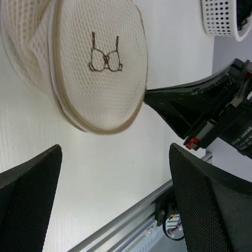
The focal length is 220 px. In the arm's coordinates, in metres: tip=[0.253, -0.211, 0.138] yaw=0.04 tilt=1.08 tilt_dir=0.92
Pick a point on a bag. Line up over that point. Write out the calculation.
Bag: at (96, 59)
Spot straight below the gripper: (22, 128)
Offset right in the picture ≈ 0.043 m
Offset up in the picture ≈ 0.069 m
Picture right, in the arm's axes = (cos(yaw), sin(yaw)) = (cos(0.04), sin(0.04)) = (0.999, 0.040)
Picture up, in the arm's axes = (-sin(yaw), cos(yaw)) = (-0.040, 0.999)
Move = offset right * picture right + offset up * picture up = 0.043 * (0.999, 0.040) + 0.069 * (-0.040, 0.999) = (0.040, 0.071) m
New position = tip + move = (0.253, -0.211) + (0.040, 0.071) = (0.293, -0.140) m
Distance to move = sqrt(0.040^2 + 0.071^2) = 0.081 m
Lined up before moving (within 0.02 m)? 0.081 >= 0.02, so no
